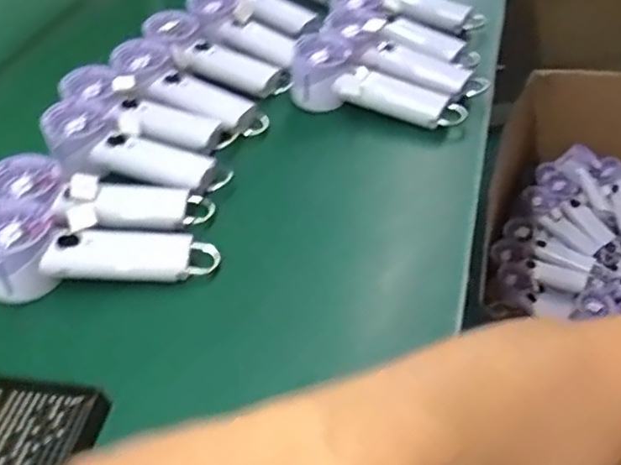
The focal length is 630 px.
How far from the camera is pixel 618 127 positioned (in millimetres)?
1496

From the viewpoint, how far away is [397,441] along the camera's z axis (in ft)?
0.807

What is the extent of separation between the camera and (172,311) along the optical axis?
50.6 cm

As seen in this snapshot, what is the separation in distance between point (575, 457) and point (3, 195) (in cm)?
49.3

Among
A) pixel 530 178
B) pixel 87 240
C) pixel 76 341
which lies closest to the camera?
pixel 76 341

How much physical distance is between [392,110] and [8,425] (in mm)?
457

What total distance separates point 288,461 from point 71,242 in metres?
0.361

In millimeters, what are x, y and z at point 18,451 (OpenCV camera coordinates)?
(-193, 145, 418)

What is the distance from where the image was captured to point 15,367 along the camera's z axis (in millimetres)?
459

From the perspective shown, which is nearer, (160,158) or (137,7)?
(160,158)

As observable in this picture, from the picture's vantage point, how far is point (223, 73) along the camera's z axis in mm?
741

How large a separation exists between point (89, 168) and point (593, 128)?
4.209 ft

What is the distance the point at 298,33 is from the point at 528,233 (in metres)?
0.692

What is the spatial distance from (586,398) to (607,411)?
1.2cm

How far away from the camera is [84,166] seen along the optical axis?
0.627 m

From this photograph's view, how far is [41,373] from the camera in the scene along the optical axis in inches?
17.71

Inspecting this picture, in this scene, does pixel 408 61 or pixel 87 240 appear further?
pixel 408 61

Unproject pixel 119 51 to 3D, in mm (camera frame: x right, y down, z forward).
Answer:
(-217, -206, 719)

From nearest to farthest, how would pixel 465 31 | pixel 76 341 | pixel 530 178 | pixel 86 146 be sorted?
pixel 76 341 → pixel 86 146 → pixel 465 31 → pixel 530 178

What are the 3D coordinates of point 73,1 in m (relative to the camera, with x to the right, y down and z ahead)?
(-0.561, -0.548, 1.492)

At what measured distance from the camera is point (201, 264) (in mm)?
539

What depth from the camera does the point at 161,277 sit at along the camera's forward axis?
0.527 meters

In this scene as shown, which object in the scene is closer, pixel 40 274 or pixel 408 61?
pixel 40 274
